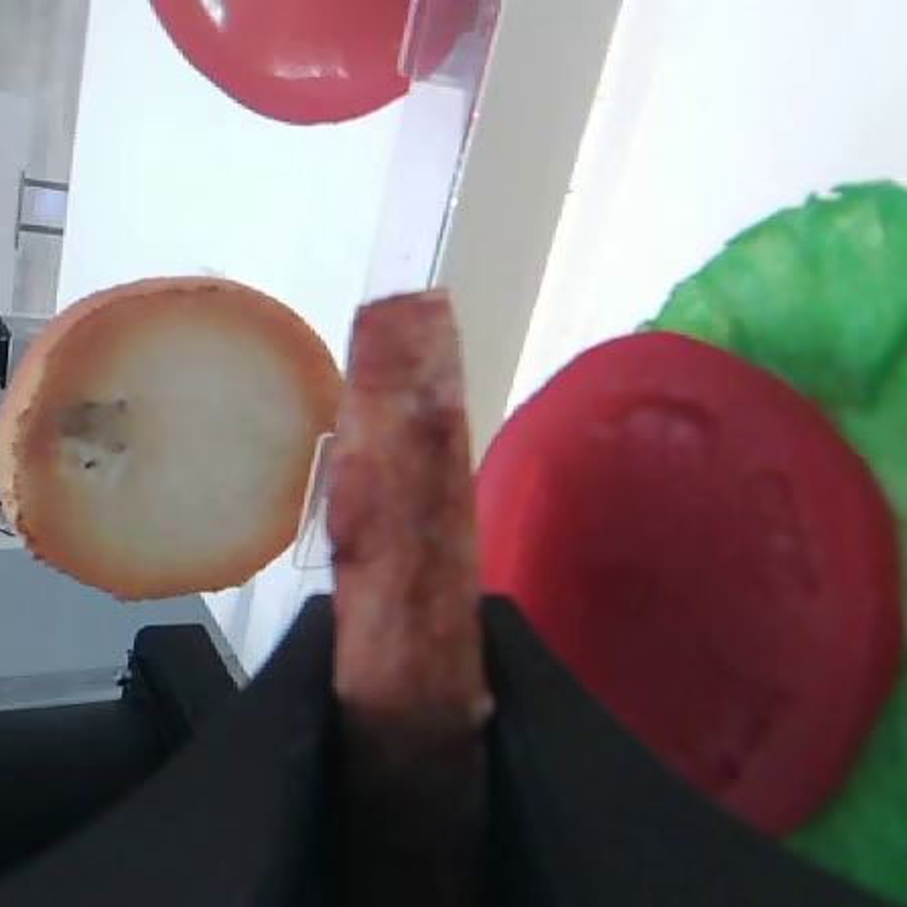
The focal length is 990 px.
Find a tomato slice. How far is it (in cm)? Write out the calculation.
Pixel: (690, 536)
Endpoints: (544, 390), (874, 720)
Size in pixels = √((874 - 544)² + (720 - 390)²) = 467 px
Real size ≈ 7.2 cm
Distance from the camera = focal length · real size / size in pixels = 990 · 7.2 / 467 = 15.3 cm
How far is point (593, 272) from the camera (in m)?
0.215
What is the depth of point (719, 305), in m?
0.157
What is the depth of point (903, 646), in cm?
12.8
